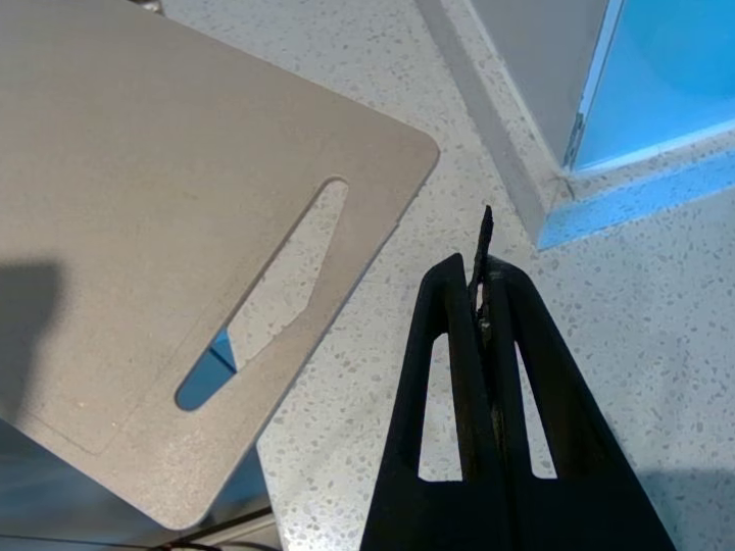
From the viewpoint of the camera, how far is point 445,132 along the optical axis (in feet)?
1.334

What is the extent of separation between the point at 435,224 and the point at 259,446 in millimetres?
157

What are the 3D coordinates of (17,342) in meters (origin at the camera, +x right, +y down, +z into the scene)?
(-0.193, 0.037, 0.374)

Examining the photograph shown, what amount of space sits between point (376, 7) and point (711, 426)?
0.338 meters

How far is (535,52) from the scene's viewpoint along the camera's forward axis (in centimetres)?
29.7

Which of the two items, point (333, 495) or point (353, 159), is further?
point (353, 159)

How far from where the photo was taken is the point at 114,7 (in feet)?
1.552

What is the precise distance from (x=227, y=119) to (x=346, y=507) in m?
0.250

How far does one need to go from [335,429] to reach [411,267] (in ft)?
0.325

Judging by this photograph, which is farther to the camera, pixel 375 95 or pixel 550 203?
pixel 375 95

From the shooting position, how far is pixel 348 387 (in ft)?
1.130

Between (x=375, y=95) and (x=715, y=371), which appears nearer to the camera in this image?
(x=715, y=371)

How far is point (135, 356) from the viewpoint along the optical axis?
36.4cm

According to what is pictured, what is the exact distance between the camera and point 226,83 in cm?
43.7

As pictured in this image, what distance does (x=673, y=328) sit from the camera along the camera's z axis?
1.103 feet

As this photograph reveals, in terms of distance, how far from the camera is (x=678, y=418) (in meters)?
0.316

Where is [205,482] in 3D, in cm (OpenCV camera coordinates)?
(-8.1, 10.4, 33.2)

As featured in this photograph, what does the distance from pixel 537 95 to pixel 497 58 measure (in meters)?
0.053

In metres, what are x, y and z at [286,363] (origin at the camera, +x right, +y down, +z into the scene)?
(-0.043, 0.047, 0.353)

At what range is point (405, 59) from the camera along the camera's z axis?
43.3 cm

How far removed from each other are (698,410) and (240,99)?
32.8 cm
